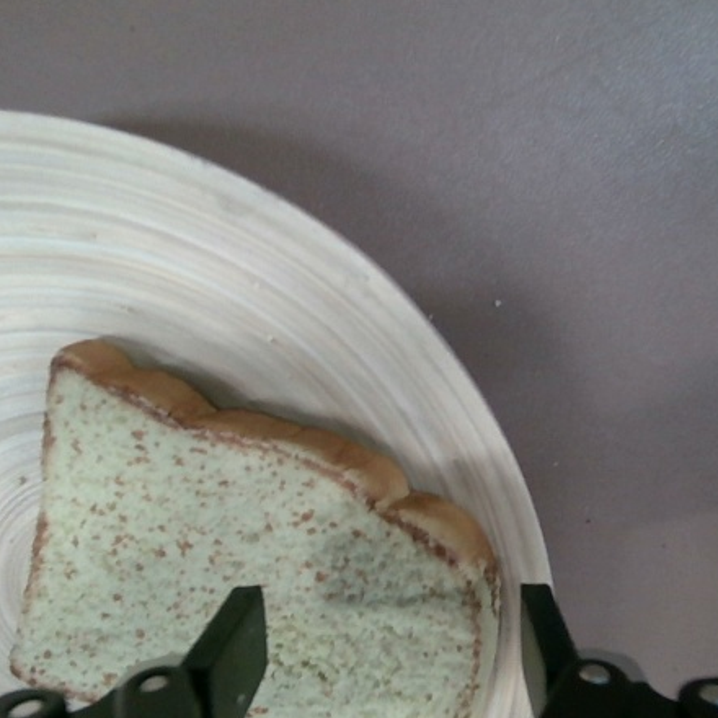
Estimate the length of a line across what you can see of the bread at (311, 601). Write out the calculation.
Real span ~ 13.2 cm
Opposite edges: (42, 504), (490, 667)
Apparent span = sqrt((490 - 42)**2 + (667 - 504)**2) = 477 px
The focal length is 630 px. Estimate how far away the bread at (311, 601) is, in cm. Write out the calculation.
Distance = focal length * real span / apparent span = 630 * 13.2 / 477 = 17.4 cm
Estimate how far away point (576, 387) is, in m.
0.198
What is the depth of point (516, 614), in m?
0.177
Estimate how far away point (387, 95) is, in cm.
18.1
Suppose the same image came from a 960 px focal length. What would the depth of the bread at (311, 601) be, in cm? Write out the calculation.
Distance = focal length * real span / apparent span = 960 * 13.2 / 477 = 26.6 cm
